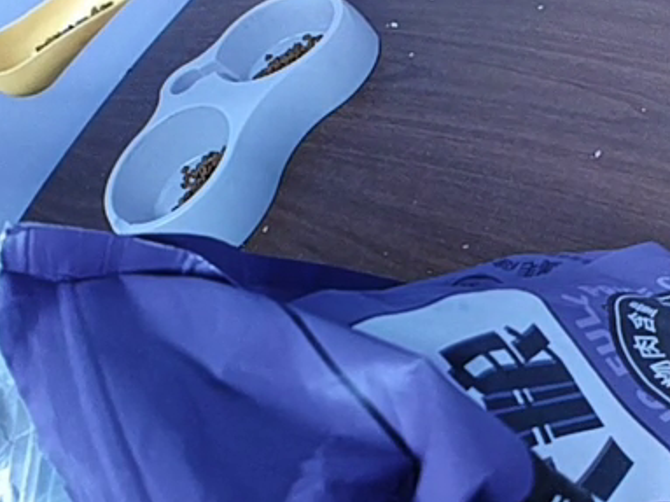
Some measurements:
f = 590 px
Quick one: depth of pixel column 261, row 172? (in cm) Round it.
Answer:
47
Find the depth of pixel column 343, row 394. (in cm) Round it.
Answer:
7
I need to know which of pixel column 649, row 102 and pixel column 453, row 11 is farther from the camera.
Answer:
pixel column 453, row 11
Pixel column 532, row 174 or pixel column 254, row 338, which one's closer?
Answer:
pixel column 254, row 338
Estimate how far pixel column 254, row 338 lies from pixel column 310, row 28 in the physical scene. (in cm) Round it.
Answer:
53
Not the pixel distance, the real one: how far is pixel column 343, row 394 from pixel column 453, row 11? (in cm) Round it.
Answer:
51
